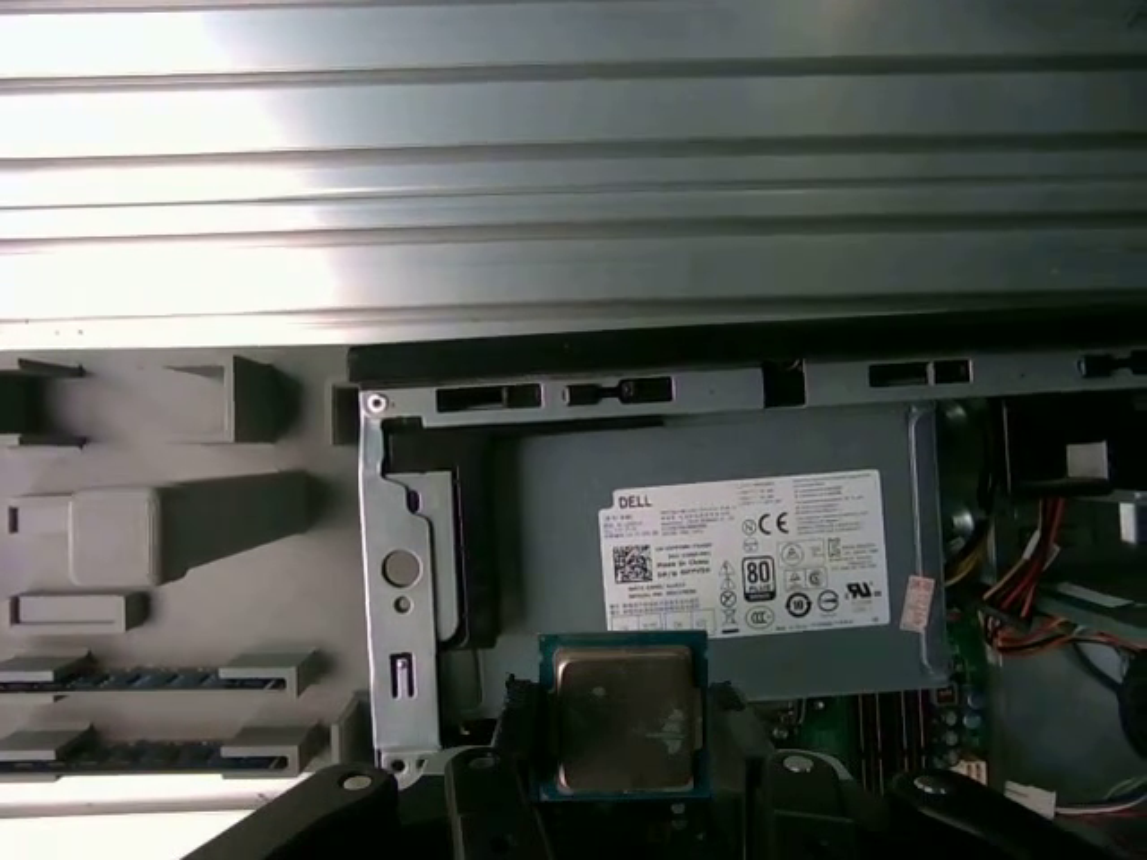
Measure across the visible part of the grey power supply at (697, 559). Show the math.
True size ≈ 11.5 cm
Opposite edges: (519, 570), (939, 545)
Apparent size = √((939 - 519)² + (570 - 545)²) = 421 px
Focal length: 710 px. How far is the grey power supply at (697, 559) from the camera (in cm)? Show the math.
Distance from the camera = focal length · true size / apparent size = 710 · 11.5 / 421 = 19.4 cm
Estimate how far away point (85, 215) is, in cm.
34.8
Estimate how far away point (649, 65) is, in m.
0.350
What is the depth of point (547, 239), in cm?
35.0
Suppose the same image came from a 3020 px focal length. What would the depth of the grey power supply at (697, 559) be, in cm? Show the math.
Distance from the camera = focal length · true size / apparent size = 3020 · 11.5 / 421 = 82.5 cm
